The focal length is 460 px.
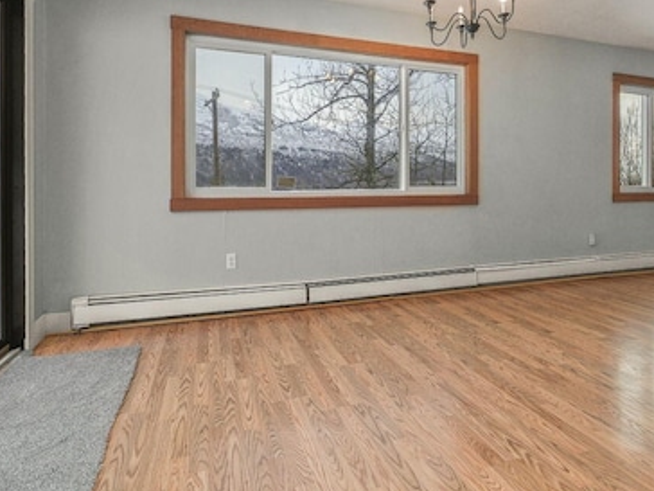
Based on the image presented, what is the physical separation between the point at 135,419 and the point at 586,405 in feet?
6.24

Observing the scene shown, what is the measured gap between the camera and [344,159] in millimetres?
3958

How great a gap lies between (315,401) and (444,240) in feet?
7.96

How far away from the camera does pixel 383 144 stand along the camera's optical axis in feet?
13.3

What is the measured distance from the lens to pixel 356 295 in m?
3.88

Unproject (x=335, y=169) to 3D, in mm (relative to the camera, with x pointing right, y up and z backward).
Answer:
(90, 662, -3940)

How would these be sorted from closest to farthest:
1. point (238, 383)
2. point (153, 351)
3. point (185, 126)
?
point (238, 383)
point (153, 351)
point (185, 126)

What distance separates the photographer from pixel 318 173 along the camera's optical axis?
3.90m

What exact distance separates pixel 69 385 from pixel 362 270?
7.22 ft

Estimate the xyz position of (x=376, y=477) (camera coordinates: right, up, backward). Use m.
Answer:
(0.17, -0.75, -1.55)

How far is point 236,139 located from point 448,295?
2.24m

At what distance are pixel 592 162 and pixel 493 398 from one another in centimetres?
360

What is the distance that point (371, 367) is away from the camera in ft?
8.21

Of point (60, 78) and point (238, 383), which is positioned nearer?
point (238, 383)

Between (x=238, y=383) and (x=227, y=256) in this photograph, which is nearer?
(x=238, y=383)

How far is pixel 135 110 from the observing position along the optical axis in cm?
338

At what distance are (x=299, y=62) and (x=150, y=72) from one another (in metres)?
1.13

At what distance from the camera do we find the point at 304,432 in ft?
6.14

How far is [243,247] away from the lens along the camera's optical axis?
3.66 m

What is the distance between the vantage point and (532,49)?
14.0ft

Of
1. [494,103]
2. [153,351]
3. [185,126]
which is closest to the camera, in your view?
[153,351]

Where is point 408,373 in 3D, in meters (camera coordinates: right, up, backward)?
(0.44, -0.65, -2.40)

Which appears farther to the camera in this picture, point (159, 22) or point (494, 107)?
point (494, 107)
